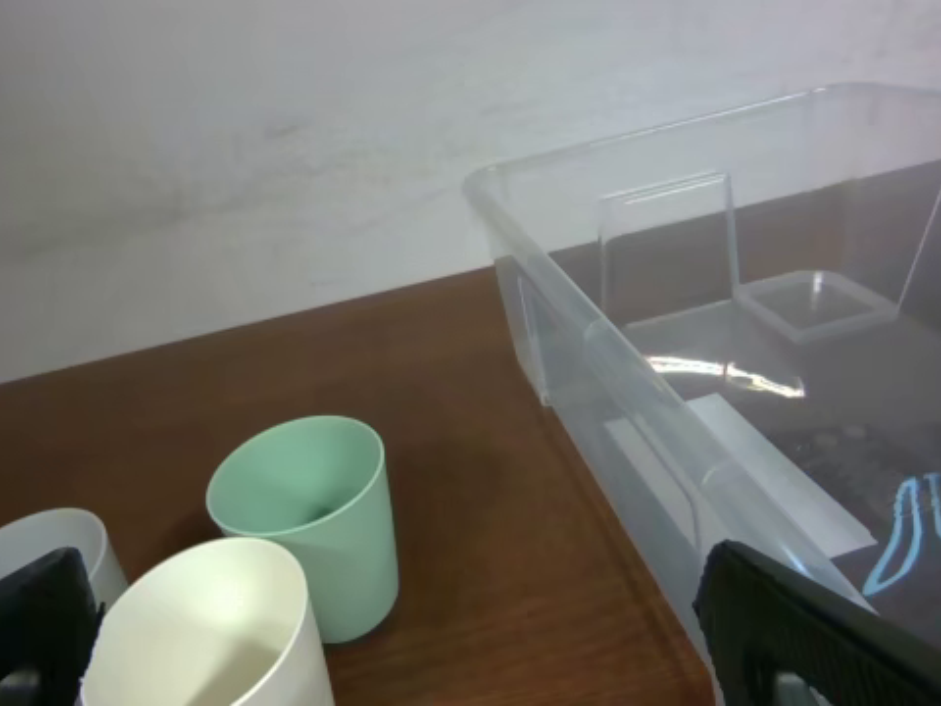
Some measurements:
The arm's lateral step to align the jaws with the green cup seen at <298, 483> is five centimetres to the left.
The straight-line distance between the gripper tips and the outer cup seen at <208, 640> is nineteen centimetres.
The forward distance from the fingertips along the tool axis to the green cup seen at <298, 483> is nineteen centimetres.
